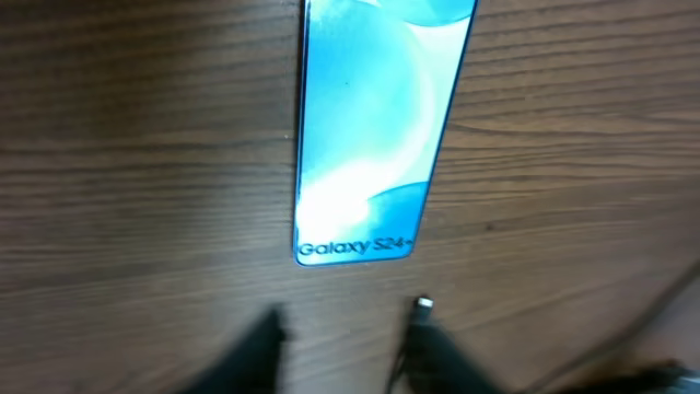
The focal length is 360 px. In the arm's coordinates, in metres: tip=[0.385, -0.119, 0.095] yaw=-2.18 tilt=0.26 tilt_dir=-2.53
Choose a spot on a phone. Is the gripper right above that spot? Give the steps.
Phone: pixel (385, 45)
Where the gripper would land: (301, 165)
Offset right in the picture ≈ 0.039 m
Offset up in the picture ≈ 0.055 m
Picture right, in the arm's axes = (cos(yaw), sin(yaw)) = (cos(-2.18), sin(-2.18)) = (-0.572, -0.820)
Picture up, in the arm's axes = (-sin(yaw), cos(yaw)) = (0.820, -0.572)
Move = offset right × picture right + offset up × picture up = 0.039 × (-0.572, -0.820) + 0.055 × (0.820, -0.572) = (0.023, -0.063) m
New position = tip + move = (0.385, -0.119) + (0.023, -0.063) = (0.408, -0.182) m
Distance to move = √(0.023² + (-0.063)²) = 0.067 m
Lined up (within 0.02 m)? 0.067 ≥ 0.02, so no
